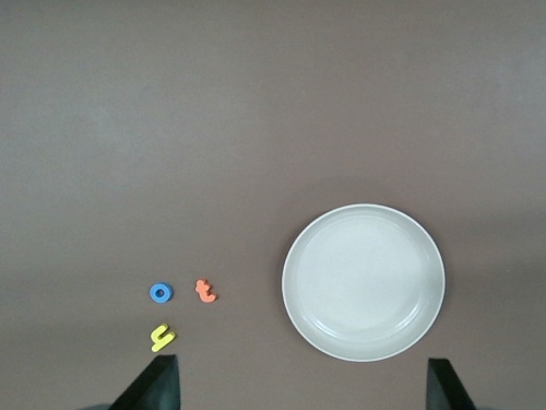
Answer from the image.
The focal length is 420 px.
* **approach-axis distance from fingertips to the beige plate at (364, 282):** 36.3 centimetres
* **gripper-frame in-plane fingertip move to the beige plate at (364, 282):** 5.1 centimetres to the right and 6.9 centimetres down
